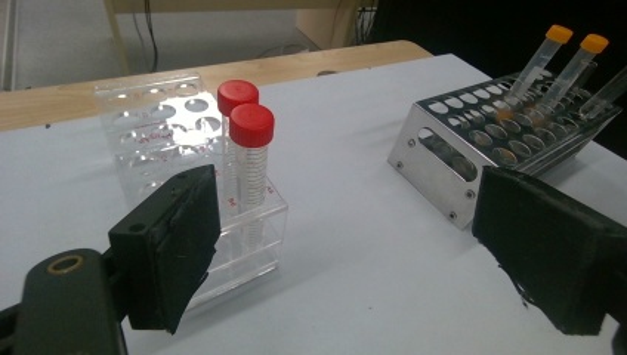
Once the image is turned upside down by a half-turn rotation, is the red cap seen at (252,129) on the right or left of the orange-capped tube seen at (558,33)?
right
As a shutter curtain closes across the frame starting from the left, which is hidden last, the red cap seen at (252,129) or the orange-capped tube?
the orange-capped tube
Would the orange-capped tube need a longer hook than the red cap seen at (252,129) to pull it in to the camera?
yes
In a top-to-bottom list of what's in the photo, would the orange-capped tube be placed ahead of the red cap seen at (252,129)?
yes
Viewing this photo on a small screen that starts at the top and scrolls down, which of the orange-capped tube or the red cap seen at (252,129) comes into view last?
the red cap
